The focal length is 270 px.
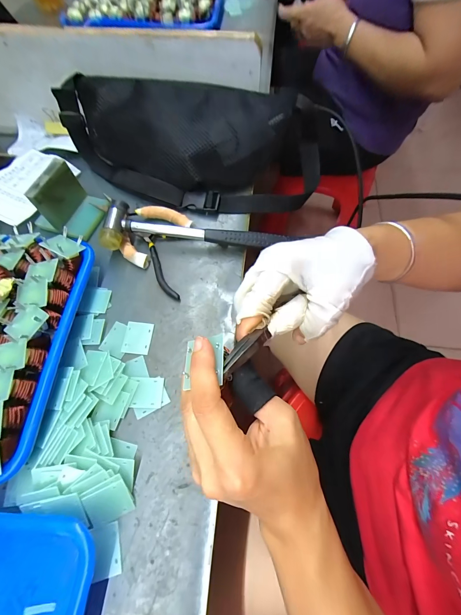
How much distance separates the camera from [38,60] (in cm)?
37.1

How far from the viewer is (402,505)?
253 mm

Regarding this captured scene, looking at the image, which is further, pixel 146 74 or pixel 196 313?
pixel 146 74

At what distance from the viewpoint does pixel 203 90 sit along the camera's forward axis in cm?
35.7

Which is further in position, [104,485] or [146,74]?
[146,74]

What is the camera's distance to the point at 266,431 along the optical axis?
0.171 m

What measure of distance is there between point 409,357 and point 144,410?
38.6cm

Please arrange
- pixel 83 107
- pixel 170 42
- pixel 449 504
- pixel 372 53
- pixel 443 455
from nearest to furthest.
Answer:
pixel 449 504
pixel 443 455
pixel 170 42
pixel 83 107
pixel 372 53

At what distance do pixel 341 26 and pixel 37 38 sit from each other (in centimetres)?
59.9

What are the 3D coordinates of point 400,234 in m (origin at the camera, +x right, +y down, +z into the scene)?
(0.150, -0.064, 0.237)

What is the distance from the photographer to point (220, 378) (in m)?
0.167

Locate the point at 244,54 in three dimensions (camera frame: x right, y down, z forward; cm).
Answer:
(1.7, -31.7, 33.7)

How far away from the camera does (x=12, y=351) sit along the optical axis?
0.811ft

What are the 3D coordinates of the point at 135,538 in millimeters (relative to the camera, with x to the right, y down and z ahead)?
(-79, 192, 224)

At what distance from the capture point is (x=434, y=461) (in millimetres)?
238

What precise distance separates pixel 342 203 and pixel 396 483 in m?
0.824

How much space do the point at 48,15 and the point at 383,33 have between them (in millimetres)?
867

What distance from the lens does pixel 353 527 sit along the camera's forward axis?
32.7 cm

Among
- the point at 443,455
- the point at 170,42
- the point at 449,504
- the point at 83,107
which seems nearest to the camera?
the point at 449,504

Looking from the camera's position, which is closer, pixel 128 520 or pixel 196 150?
pixel 128 520

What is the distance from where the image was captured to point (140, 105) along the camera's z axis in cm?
35.6

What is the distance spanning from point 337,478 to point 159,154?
490 millimetres

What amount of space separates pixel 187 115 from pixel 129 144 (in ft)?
0.283
